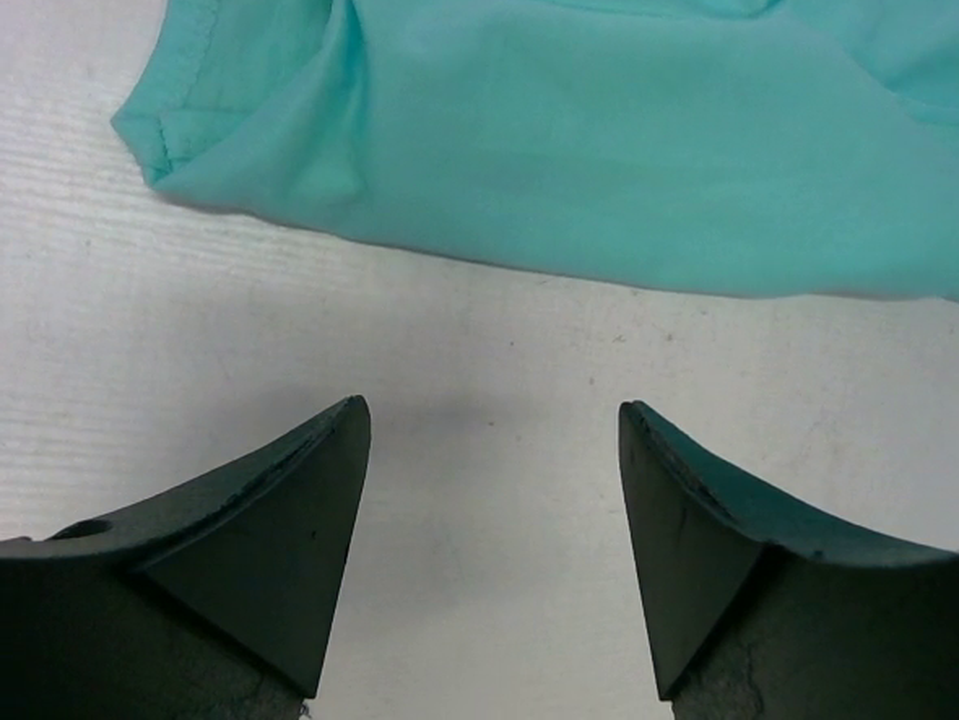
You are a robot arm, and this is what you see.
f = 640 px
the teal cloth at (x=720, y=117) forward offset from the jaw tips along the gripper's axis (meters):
0.14
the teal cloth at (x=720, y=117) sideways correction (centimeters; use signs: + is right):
8
